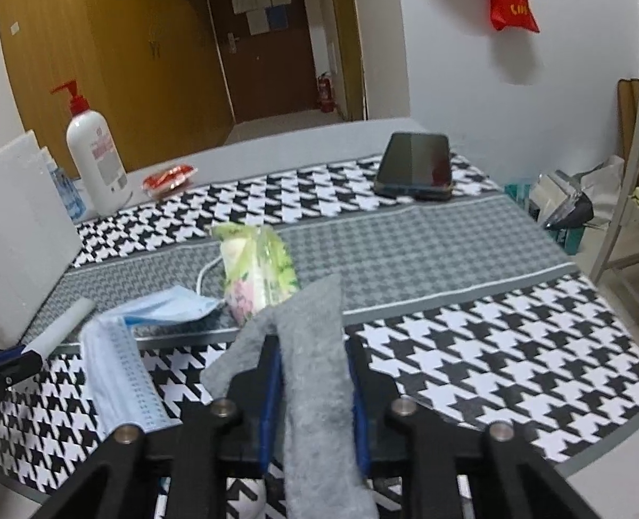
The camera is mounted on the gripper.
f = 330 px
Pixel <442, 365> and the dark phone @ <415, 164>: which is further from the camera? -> the dark phone @ <415, 164>
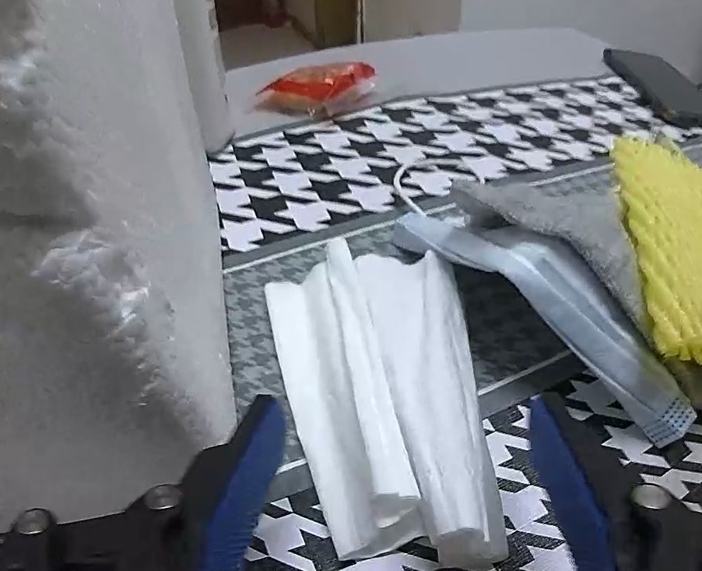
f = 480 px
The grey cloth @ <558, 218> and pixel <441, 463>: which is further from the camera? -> the grey cloth @ <558, 218>
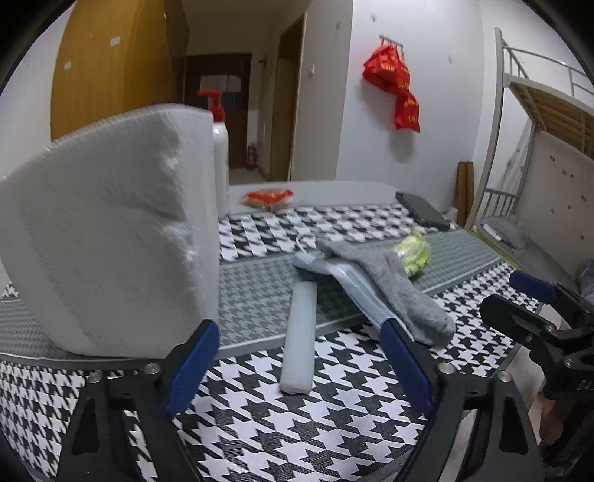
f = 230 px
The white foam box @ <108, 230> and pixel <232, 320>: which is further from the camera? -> pixel <232, 320>
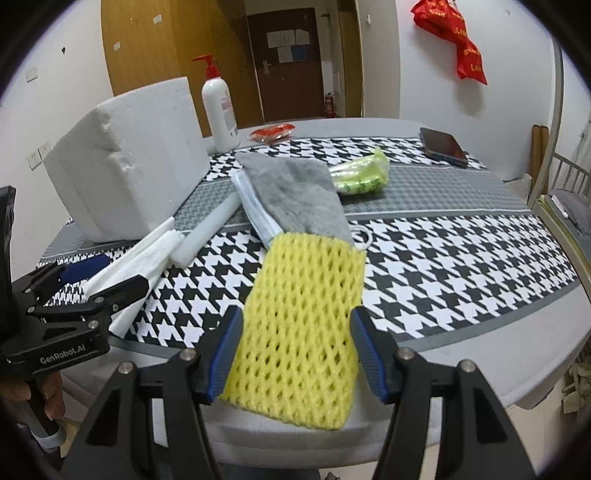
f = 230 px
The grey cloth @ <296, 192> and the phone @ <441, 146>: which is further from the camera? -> the phone
